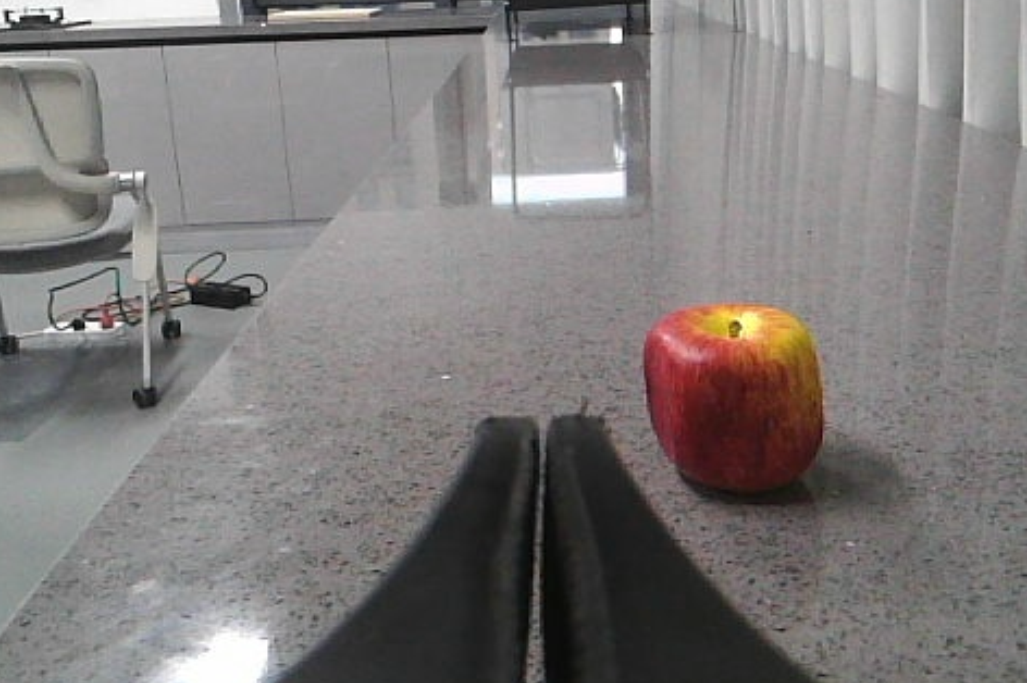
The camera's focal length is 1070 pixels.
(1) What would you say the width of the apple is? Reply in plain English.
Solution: The apple: about 6.5 cm.
